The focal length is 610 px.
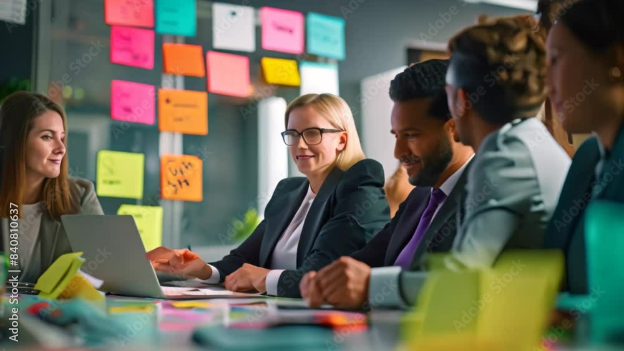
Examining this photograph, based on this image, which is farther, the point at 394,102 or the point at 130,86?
the point at 130,86

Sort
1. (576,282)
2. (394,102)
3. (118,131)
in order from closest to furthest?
(576,282)
(394,102)
(118,131)

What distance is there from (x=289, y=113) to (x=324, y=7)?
228 centimetres

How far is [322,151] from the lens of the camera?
215cm

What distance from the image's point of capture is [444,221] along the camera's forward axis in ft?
4.18

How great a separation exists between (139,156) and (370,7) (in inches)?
81.5

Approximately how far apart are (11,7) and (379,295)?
2.99 m

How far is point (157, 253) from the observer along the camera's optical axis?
77.4 inches

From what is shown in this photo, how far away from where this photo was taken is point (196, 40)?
3.81 meters

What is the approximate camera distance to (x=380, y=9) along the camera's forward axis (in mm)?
4578

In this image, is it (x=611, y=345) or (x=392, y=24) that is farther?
(x=392, y=24)

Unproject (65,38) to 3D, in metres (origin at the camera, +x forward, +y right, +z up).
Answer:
(3.47, -1.40, 0.78)

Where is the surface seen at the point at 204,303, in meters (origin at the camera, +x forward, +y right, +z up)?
(1.28, -0.23, -0.27)

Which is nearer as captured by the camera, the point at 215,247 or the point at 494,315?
the point at 494,315

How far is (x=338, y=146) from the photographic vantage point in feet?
7.20

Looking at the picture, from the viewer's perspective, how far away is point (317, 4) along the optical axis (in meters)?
4.27

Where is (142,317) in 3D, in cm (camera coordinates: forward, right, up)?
(104, -29, -24)

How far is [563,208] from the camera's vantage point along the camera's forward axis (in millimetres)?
1057

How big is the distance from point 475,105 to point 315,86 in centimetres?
298

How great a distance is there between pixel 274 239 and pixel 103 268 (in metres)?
0.73

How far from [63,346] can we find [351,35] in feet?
12.9

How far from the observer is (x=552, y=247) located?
105cm

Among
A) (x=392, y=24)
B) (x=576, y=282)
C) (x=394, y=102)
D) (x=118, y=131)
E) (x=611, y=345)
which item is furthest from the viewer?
(x=392, y=24)
